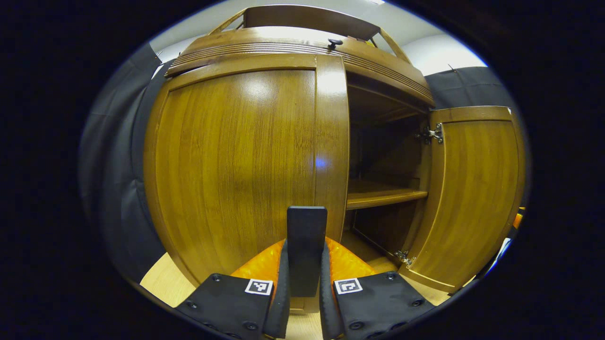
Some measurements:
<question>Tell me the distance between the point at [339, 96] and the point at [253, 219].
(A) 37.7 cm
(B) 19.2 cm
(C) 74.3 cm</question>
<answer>(B)</answer>
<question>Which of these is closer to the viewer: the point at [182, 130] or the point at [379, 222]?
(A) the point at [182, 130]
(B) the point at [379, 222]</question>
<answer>(A)</answer>
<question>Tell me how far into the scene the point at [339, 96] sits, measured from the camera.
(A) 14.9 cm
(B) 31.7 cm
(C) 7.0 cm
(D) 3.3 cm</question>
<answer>(A)</answer>
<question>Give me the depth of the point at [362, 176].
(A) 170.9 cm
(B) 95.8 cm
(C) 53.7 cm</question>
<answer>(C)</answer>
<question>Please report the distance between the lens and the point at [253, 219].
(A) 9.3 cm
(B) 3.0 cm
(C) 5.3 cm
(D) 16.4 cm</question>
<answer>(D)</answer>
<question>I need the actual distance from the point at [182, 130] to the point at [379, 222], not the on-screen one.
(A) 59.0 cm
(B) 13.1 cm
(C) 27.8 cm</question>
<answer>(A)</answer>
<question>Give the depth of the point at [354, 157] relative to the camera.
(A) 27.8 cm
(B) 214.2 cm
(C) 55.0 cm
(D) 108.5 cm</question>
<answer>(C)</answer>
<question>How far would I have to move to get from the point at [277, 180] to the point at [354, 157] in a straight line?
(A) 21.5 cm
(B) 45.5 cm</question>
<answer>(B)</answer>
